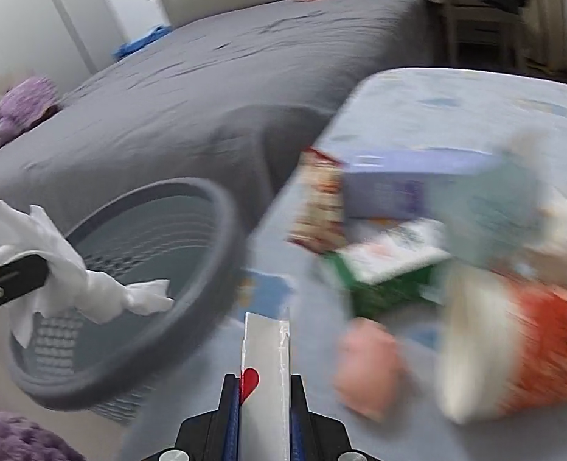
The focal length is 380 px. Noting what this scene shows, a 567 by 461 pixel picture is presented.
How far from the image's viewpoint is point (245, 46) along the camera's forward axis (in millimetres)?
928

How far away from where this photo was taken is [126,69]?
146.5 centimetres

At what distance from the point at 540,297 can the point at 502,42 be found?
6.706ft

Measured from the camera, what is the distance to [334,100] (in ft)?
1.654

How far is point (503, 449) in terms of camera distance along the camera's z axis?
13.9 centimetres

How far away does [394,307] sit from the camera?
0.225 meters

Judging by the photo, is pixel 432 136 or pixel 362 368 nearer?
pixel 362 368

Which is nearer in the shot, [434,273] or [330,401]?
[330,401]

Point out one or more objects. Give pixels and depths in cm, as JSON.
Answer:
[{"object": "bin", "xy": [198, 278], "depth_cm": 25.9}, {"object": "purple box", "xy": [404, 187], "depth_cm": 26.7}, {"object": "snack wrapper", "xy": [316, 199], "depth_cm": 28.0}, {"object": "green-white box", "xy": [386, 266], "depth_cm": 21.4}, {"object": "red-and-white paper cup", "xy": [525, 351], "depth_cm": 12.3}]

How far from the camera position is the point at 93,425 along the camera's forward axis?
2.316 ft

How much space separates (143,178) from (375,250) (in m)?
0.465

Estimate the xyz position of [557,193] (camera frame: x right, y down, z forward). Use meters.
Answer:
(0.240, -0.045, 0.265)

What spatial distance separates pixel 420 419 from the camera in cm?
16.7

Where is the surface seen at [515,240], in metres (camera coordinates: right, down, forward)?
(0.110, 0.000, 0.154)

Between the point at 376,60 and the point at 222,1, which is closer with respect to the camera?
the point at 376,60

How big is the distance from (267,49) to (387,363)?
737mm

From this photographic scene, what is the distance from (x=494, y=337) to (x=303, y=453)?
0.095 metres

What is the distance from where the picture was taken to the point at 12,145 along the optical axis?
123.2 cm
